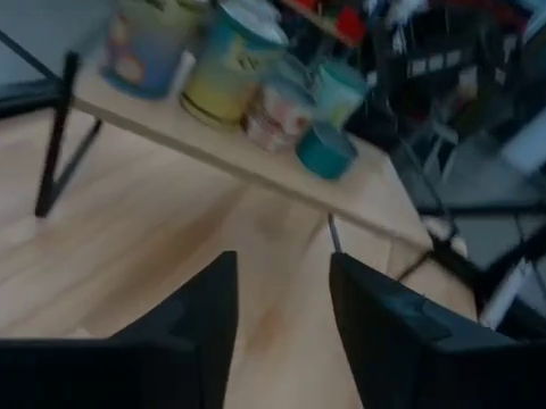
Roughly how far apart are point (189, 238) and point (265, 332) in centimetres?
14.3

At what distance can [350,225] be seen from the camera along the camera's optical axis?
669mm

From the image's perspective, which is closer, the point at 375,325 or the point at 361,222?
the point at 375,325

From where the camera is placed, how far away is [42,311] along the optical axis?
29.8 cm

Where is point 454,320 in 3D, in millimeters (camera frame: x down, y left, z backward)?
(21, -33, -67)

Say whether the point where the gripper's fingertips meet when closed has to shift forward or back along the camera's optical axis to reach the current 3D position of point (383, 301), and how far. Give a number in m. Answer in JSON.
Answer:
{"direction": "back", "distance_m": 0.035}

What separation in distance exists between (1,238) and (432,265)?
0.691 meters

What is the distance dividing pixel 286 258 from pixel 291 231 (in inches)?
2.45

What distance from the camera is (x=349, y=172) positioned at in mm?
452

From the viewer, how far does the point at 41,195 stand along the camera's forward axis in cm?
34.1

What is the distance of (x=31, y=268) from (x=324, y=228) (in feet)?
1.394

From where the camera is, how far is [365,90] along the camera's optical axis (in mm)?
437

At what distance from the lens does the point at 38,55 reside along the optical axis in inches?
84.98

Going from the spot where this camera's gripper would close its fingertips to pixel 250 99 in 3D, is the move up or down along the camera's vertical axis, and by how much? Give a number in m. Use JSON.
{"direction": "up", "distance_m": 0.123}

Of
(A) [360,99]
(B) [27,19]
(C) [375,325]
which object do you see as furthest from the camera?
(B) [27,19]

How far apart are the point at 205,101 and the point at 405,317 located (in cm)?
31.3

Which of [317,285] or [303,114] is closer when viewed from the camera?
[303,114]

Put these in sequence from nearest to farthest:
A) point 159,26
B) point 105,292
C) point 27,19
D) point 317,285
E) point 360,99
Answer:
point 159,26 < point 105,292 < point 360,99 < point 317,285 < point 27,19

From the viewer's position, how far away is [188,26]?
0.298 meters

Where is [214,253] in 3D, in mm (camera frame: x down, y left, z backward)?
(61, 72, -448)

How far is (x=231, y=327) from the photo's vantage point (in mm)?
90

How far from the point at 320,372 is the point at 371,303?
1.197 ft

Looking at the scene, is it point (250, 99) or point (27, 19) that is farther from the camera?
point (27, 19)

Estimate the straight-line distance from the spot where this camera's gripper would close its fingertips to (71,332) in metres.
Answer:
0.272

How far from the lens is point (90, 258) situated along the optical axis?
35.6cm

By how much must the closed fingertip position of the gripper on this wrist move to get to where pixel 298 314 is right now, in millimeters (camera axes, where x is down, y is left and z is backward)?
(113, -26, -339)

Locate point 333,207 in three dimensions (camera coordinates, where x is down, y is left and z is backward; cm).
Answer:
(0.3, -6.1, -37.2)
